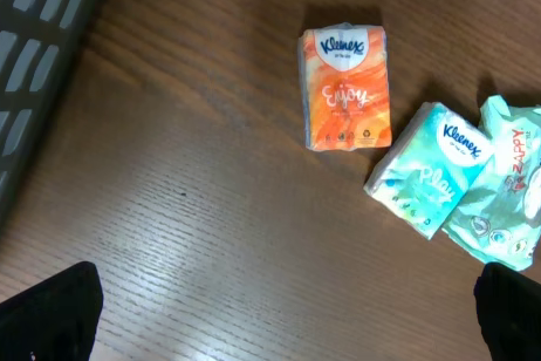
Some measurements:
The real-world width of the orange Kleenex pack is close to 5.3 cm.
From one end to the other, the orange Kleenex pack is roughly 7.5 cm.
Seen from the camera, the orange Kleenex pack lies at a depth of 23.0 cm.
